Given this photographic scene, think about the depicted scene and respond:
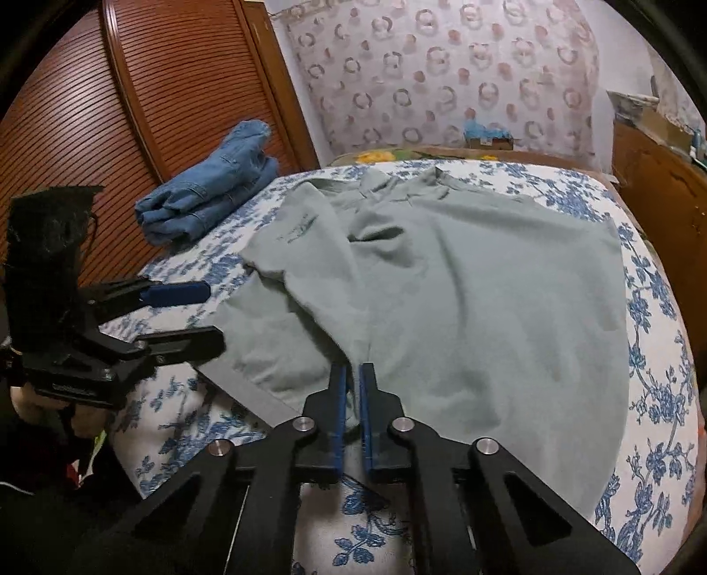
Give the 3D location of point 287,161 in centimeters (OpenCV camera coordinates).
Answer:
(-30.6, -72.1, 124.9)

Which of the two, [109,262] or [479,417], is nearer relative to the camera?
[479,417]

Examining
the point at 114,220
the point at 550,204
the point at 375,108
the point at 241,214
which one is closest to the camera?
the point at 550,204

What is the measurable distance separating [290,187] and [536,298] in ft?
1.28

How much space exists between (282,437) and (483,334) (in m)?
0.11

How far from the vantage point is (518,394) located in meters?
0.10

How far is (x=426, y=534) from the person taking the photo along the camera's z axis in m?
0.04

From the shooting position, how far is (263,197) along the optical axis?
1.364 ft

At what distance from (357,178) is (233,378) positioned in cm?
30.0

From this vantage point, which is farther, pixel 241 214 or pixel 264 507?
pixel 241 214

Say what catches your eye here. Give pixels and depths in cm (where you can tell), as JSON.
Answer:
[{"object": "pants", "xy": [208, 185], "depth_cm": 36.5}, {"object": "louvred wooden door", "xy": [110, 110]}]

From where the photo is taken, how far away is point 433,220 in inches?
8.63

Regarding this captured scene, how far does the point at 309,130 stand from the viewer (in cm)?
200.1

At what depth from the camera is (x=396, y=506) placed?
8.8cm

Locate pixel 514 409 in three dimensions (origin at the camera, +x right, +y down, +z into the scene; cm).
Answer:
(7.1, 4.4, 10.0)

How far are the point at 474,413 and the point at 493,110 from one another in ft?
6.65

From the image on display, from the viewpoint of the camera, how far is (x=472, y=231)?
0.20 meters

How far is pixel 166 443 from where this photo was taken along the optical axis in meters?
0.13
